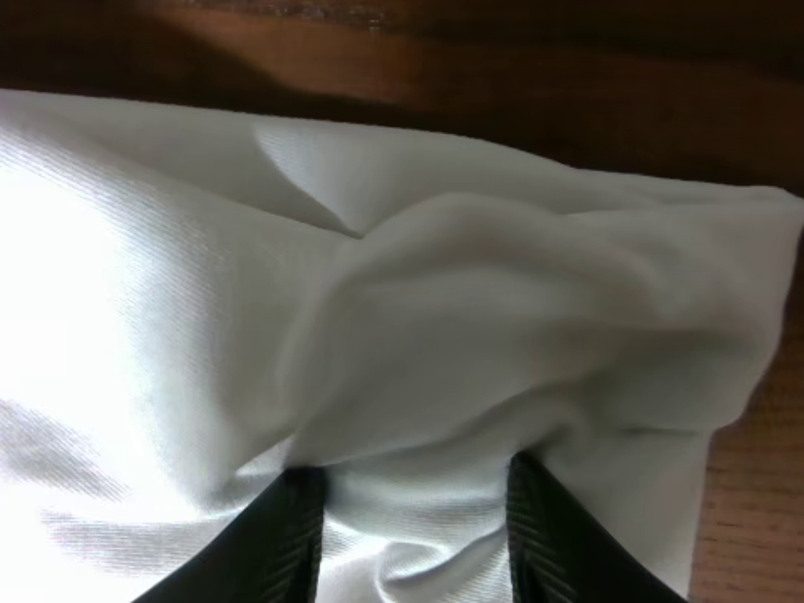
<question>What's the approach distance from the fingertips to the cloth at 218,295? Roughly is fine.</question>
<answer>6mm.</answer>
<question>By how much, and which way, is the cloth at 218,295 off to the side of the gripper?
(A) 31mm right (B) 31mm left</question>
<answer>B</answer>
<question>Would you say the end effector should go up or down, in its camera view, to point directly at the cloth at 218,295?
(A) up (B) down</question>
<answer>A</answer>
